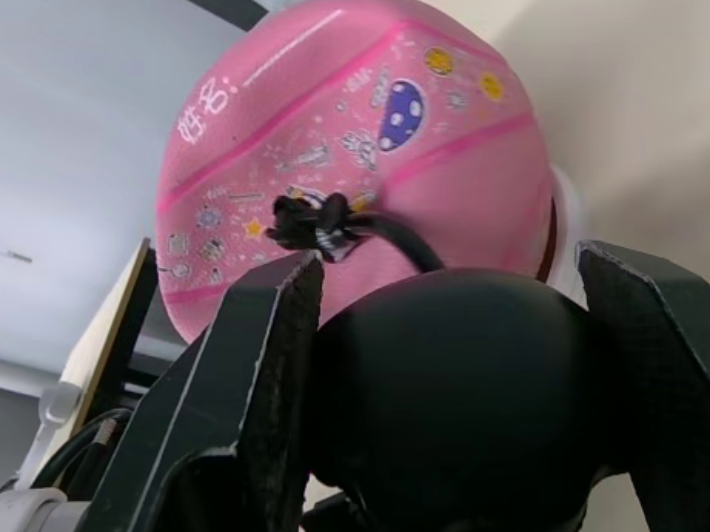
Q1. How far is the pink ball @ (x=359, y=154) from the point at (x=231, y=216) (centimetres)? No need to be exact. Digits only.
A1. 7

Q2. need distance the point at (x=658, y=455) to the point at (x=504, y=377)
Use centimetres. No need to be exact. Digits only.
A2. 2

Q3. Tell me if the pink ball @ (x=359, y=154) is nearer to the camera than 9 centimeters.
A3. no

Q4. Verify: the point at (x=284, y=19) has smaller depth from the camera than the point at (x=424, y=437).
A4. no

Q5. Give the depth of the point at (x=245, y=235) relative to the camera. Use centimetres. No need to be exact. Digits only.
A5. 24

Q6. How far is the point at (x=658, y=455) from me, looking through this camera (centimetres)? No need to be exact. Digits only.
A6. 7

